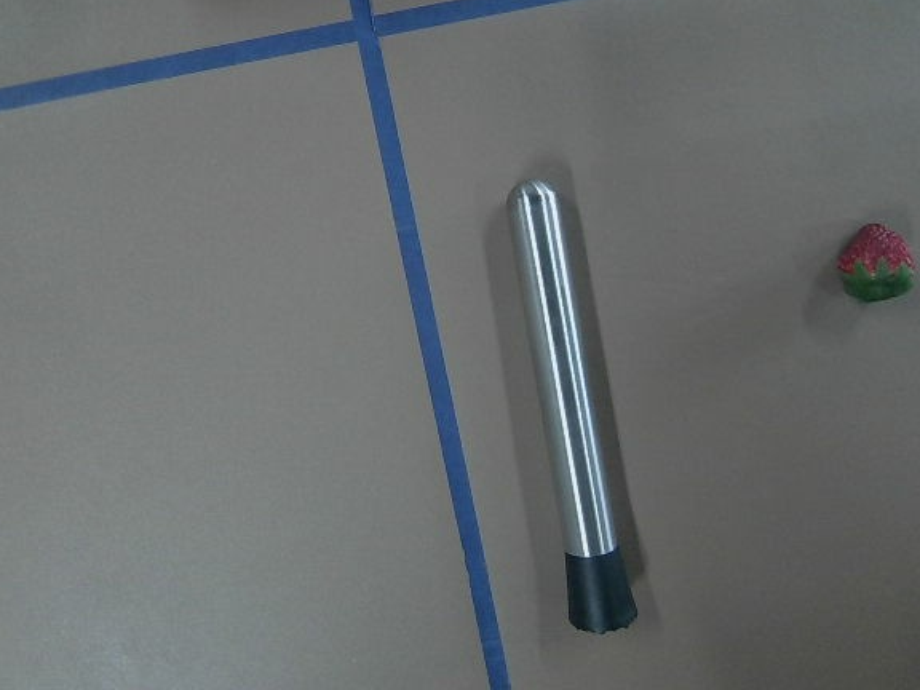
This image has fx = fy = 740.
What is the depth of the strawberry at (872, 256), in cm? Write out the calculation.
Real size ≈ 3.5 cm
Edge pixels: (863, 227), (887, 297)
Size in the image = √((887 − 863)² + (297 − 227)²) = 74 px
Depth = focal length × real size / size in the image = 740 × 3.5 / 74 = 35.0 cm
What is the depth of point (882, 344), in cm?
36.2
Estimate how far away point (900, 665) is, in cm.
37.5
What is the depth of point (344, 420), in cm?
35.3
